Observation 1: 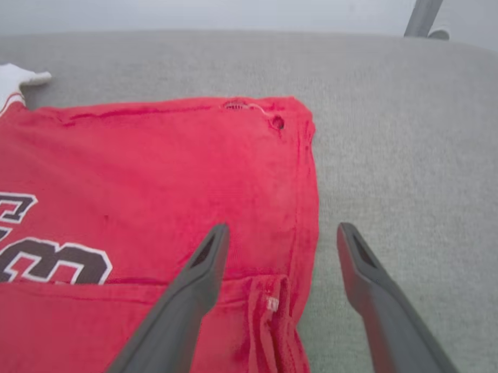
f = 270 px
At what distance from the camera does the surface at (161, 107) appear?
about 25.3 cm
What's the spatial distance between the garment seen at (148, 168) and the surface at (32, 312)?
about 11.8 cm
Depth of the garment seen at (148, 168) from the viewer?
about 22.7 cm
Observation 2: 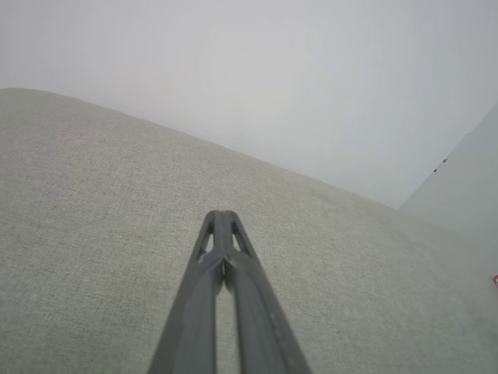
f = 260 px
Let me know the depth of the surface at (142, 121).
about 44.3 cm
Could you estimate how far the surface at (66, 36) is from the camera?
about 47.4 cm
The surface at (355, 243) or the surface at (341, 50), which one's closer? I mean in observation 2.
the surface at (355, 243)
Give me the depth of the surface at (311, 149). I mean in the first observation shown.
about 22.6 cm
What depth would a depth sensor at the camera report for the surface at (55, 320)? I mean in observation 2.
about 15.8 cm
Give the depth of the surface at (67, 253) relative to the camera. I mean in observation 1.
about 19.7 cm
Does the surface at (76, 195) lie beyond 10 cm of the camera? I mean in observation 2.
yes
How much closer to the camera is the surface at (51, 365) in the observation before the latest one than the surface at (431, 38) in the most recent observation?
42.6 cm
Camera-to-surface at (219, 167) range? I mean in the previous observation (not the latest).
about 22.1 cm
